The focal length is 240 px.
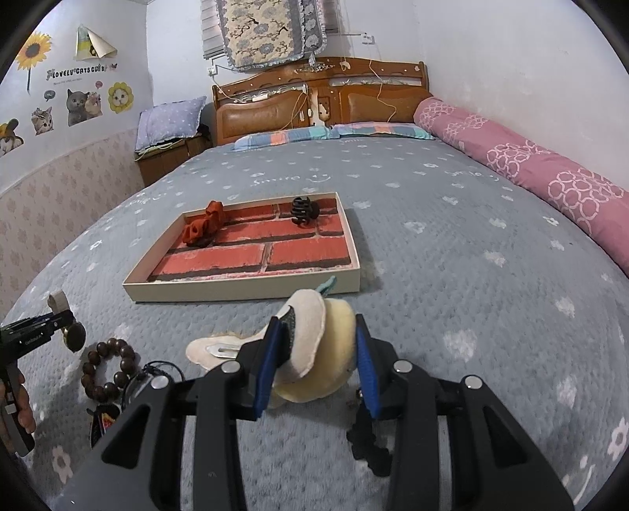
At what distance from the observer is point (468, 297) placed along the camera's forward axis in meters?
0.238

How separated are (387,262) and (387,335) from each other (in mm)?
119

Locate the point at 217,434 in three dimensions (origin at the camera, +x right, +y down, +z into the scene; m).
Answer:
(-0.023, 0.042, 0.043)

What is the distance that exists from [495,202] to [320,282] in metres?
0.477

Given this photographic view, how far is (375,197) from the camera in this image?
0.500 meters

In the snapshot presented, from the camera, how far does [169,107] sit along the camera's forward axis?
58.98 inches

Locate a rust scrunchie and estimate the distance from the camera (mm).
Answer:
[203,228], 386 mm

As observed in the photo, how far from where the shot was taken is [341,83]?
1.555 meters

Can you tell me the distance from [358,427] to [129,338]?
11.19 inches

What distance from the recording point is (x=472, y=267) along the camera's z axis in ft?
0.915

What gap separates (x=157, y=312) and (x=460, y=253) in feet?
1.421

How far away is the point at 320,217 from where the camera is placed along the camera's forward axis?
438mm

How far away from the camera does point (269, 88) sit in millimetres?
1605

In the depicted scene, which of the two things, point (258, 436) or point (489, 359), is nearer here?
point (258, 436)

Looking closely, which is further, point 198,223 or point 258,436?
point 198,223

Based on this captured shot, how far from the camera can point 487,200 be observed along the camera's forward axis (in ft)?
1.484

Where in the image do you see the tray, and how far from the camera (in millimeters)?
[244, 289], 269 millimeters

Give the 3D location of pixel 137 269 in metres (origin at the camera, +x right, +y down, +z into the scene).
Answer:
(-0.278, 0.017, 0.305)

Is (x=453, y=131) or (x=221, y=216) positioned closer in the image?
(x=221, y=216)

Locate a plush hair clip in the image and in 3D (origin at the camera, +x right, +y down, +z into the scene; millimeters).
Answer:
(310,349), at (-2, 38, 96)
